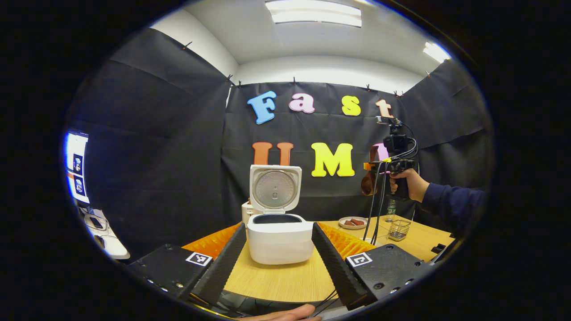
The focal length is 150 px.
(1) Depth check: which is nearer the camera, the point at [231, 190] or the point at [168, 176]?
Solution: The point at [168, 176].
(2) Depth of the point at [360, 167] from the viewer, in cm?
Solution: Approx. 101.2 centimeters.
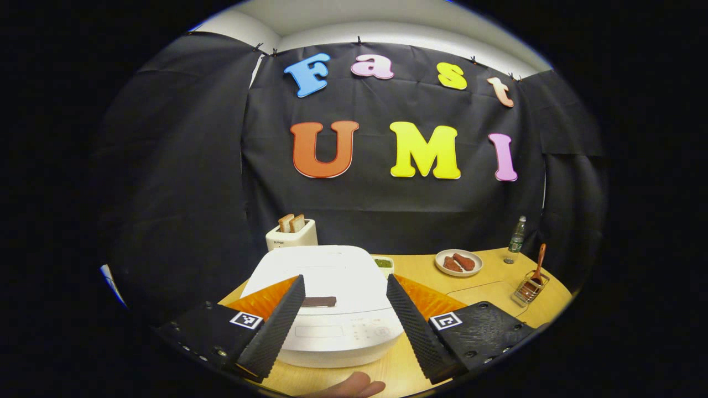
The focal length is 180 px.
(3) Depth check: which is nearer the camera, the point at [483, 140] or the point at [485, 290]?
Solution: The point at [485, 290].
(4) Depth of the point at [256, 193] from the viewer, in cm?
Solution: Approx. 75.8 centimeters.
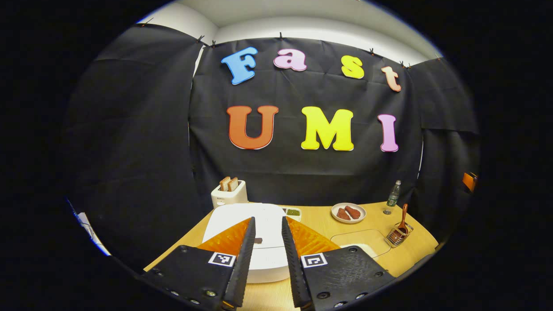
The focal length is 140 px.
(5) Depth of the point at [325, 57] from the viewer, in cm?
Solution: Approx. 71.9 centimeters.
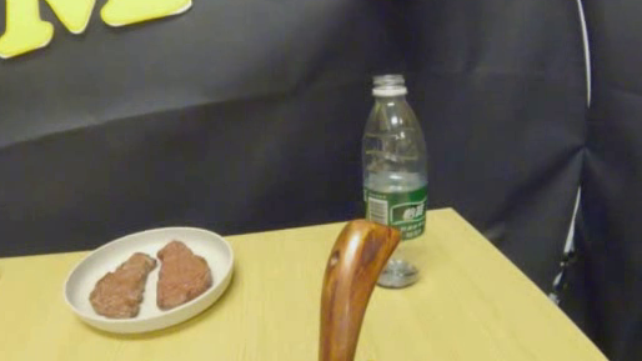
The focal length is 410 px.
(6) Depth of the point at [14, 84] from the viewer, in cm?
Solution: Approx. 49.5 centimeters.
